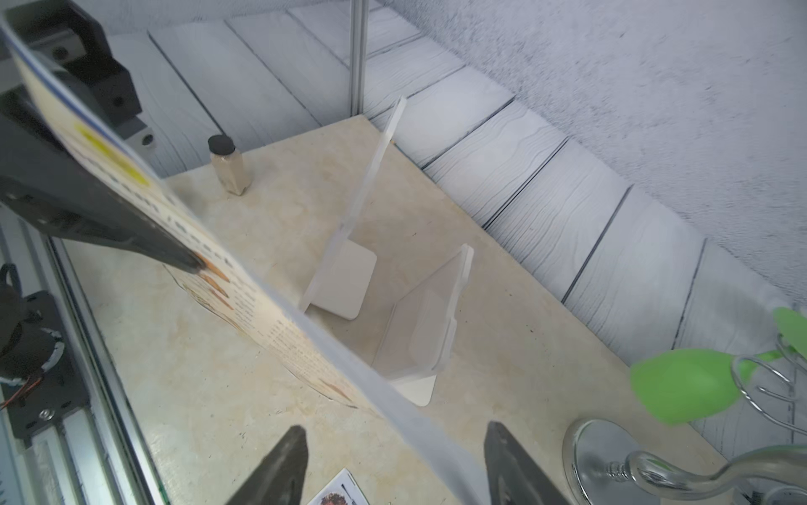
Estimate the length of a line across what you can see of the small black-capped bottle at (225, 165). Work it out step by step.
Real span ~ 6.0 cm
Edge pixels: (214, 170), (242, 158)
Span in pixels = sqrt((242 - 214)**2 + (170 - 158)**2) = 30 px
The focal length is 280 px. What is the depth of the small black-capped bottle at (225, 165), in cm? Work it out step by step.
Depth = focal length * real span / span in pixels = 280 * 6.0 / 30 = 56.0 cm
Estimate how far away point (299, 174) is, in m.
0.630
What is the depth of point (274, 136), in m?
0.721
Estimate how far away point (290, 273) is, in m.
0.517
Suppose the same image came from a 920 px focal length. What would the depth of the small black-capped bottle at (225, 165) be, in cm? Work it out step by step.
Depth = focal length * real span / span in pixels = 920 * 6.0 / 30 = 184.0 cm
